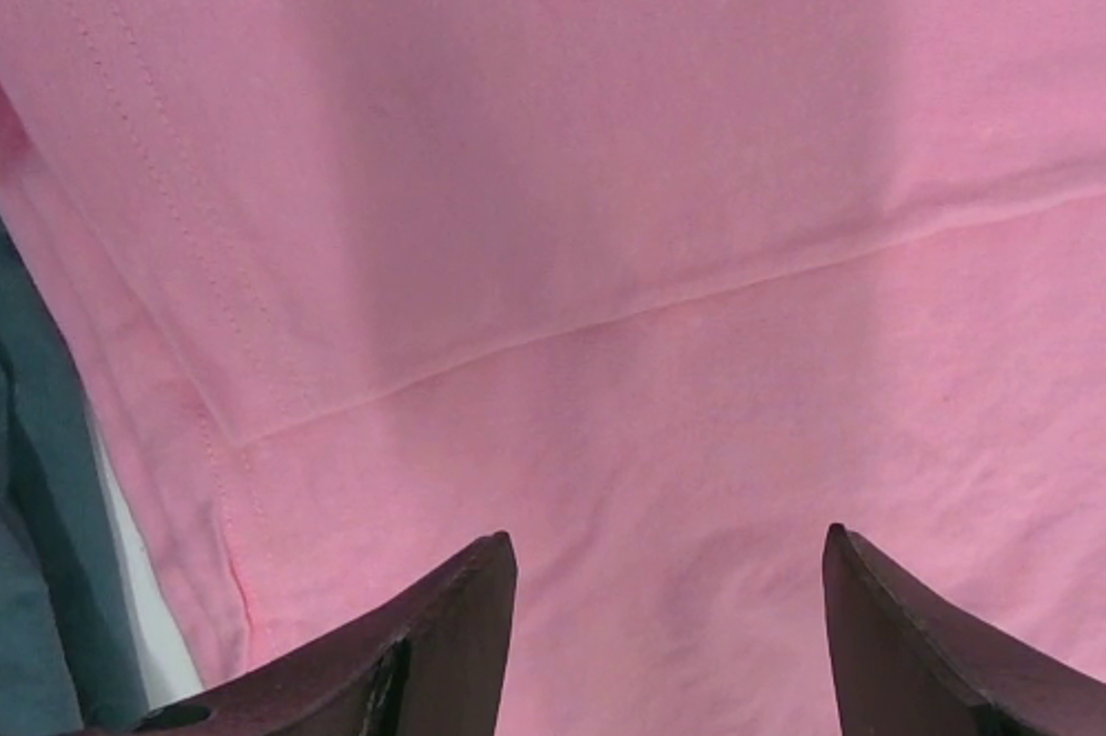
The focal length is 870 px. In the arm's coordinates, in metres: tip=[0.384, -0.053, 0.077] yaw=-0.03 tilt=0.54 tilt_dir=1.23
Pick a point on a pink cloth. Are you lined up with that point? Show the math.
Pink cloth: pixel (657, 244)
Going straight down, the gripper lands at: (617, 426)
Error right in the image ≈ 0.010 m
Error up in the image ≈ 0.043 m
Image right, in the arm's axes = (cos(yaw), sin(yaw)) = (cos(-0.03), sin(-0.03)) = (1.000, -0.030)
Image up, in the arm's axes = (-sin(yaw), cos(yaw)) = (0.030, 1.000)
Move = error right × image right + error up × image up = 0.010 × (1.000, -0.030) + 0.043 × (0.030, 1.000) = (0.011, 0.043) m
Goal = tip + move = (0.384, -0.053) + (0.011, 0.043) = (0.395, -0.010) m
Length of the move = √(0.011² + 0.043²) = 0.044 m
Lined up (within 0.02 m)? 0.044 ≥ 0.02, so no
